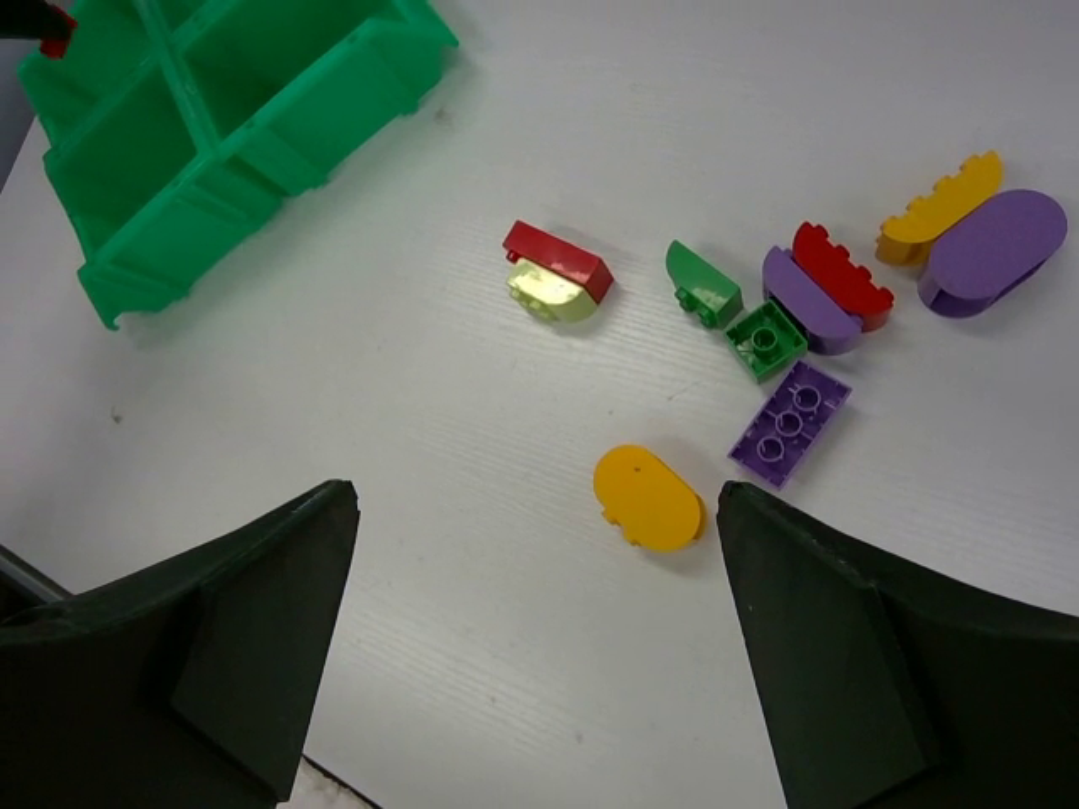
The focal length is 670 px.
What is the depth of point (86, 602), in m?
0.081
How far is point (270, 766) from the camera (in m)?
0.104
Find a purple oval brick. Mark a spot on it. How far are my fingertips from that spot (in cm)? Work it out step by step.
Where the fingertips would meet: pixel (534, 494), depth: about 14.9 cm
Purple oval brick: pixel (1017, 228), depth: about 31.3 cm
Ahead = object depth - fingertip depth = 31.3 - 14.9 = 16.4 cm
Right of the fingertips: about 23.0 cm
Down from the fingertips: about -10.3 cm
Total distance = sqrt(ahead^2 + right^2 + down^2) = sqrt(16.4^2 + 23.0^2 + (-10.3)^2) = 30.1 cm
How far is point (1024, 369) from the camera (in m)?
0.326
